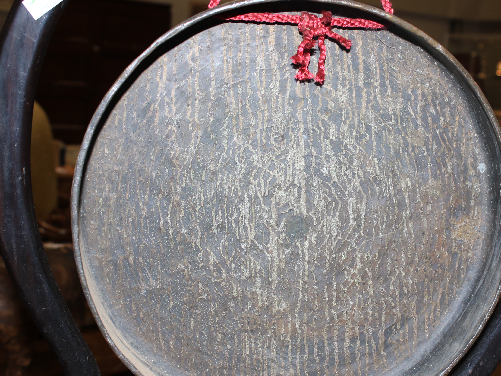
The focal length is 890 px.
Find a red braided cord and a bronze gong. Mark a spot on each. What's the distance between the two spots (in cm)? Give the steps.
Red braided cord: pixel (298, 18), depth ≈ 83.0 cm
Bronze gong: pixel (291, 220), depth ≈ 91.5 cm
Gap across the image ≈ 19.0 cm
Depth gap = 91.5 - 83.0 = 8.5 cm
Total distance = sqrt(gap across the image^2 + depth gap^2) = sqrt(19.0^2 + 8.5^2) = 20.8 cm
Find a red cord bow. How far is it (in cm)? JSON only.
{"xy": [309, 42], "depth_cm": 82.0}
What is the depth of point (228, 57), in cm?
85.4
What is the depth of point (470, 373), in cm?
90.9
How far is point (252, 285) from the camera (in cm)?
92.0
